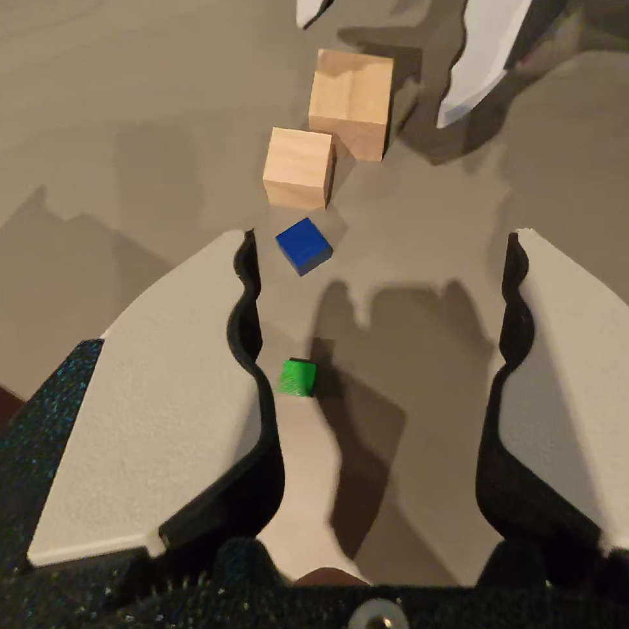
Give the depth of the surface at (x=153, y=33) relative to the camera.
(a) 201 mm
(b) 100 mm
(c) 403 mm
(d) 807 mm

c

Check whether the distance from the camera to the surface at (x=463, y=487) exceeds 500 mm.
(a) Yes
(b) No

b

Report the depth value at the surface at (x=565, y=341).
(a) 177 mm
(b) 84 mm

b

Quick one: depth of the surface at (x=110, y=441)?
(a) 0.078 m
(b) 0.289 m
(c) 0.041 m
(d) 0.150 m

a

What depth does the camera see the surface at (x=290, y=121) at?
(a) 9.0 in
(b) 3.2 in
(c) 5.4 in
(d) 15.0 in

d

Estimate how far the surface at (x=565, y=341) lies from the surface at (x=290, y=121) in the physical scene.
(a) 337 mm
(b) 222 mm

a

